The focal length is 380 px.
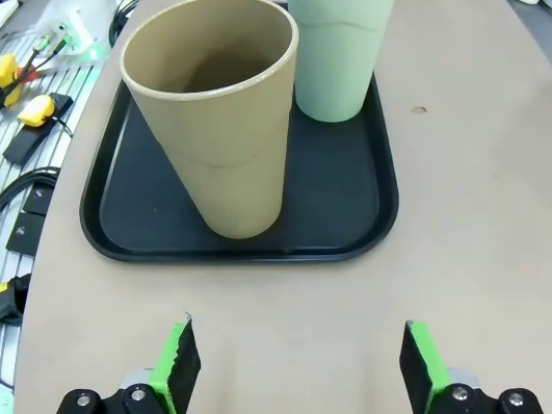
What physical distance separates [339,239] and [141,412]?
0.219 m

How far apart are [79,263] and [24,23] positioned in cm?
296.0

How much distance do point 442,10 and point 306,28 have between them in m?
0.327

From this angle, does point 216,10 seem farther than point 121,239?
No

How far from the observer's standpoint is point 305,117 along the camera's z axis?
0.345 metres

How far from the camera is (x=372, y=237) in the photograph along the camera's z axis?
276mm

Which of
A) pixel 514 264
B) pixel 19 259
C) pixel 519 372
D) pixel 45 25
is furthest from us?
pixel 45 25

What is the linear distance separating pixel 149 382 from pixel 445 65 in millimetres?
433

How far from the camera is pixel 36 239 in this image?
0.447 metres

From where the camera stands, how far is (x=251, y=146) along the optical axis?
185 millimetres

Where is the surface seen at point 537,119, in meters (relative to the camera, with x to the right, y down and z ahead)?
(0.296, -0.105, 0.350)

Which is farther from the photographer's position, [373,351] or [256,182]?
[373,351]

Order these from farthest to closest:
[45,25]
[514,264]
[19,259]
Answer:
[45,25] → [19,259] → [514,264]

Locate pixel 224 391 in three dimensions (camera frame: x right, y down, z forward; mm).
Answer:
(-36, 125, 235)

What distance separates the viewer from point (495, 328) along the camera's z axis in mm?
245

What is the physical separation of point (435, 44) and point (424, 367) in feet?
1.399

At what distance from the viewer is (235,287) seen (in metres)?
0.271

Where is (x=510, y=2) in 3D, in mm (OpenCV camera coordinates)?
(1663, -1506, 2063)

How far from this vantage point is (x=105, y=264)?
283mm

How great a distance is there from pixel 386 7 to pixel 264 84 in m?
0.145

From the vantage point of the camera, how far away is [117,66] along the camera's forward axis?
1.322 ft

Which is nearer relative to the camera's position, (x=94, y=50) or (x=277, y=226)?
(x=277, y=226)

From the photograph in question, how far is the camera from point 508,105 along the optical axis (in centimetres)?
35.8
